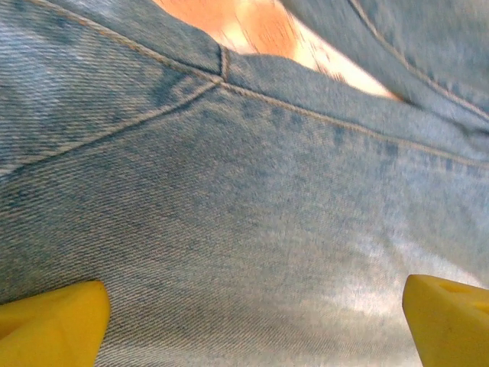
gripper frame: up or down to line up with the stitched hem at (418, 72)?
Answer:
Up.
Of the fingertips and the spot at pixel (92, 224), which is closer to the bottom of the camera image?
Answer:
The fingertips.
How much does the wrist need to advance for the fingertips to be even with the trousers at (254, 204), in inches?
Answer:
1.6 inches.
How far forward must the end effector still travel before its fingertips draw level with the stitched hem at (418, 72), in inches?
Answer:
5.6 inches.
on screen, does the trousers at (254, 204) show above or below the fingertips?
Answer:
Above.
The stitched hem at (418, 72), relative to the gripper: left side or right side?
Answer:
Right.
